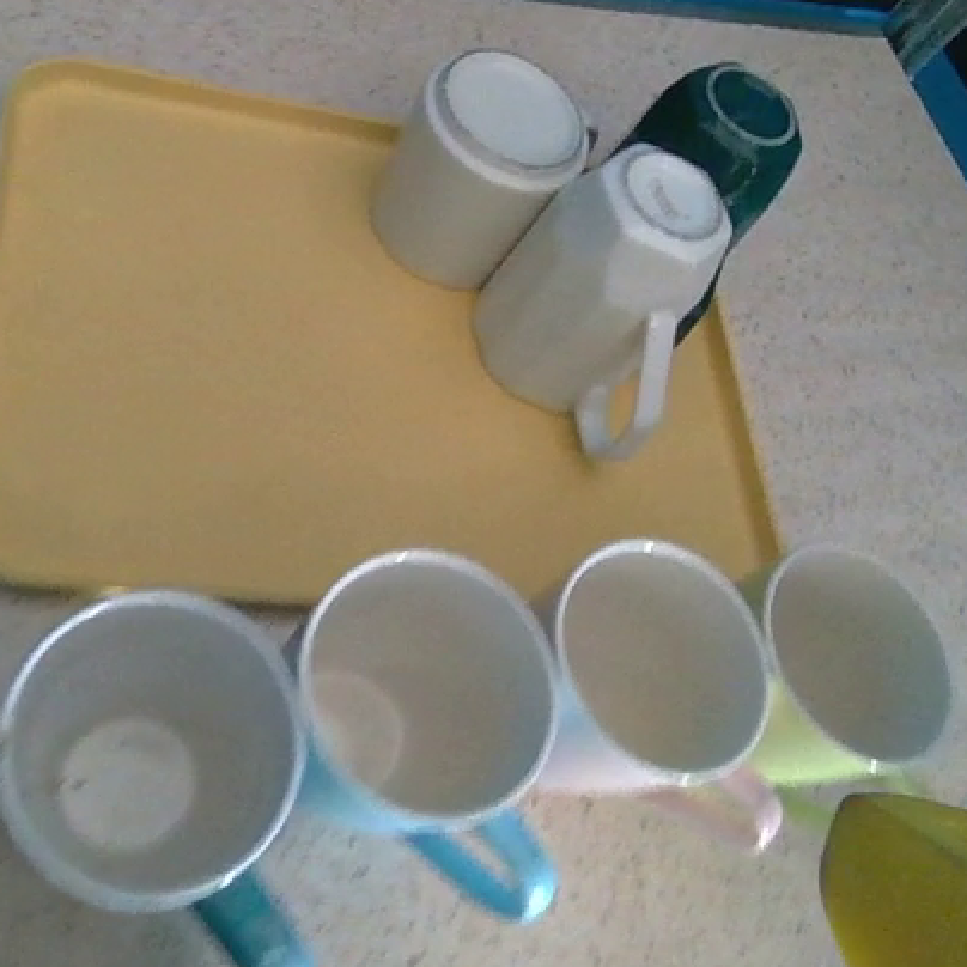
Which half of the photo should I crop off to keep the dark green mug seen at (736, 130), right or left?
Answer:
left
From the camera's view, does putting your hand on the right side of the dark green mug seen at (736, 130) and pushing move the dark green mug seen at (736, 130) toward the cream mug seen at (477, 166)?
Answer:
yes
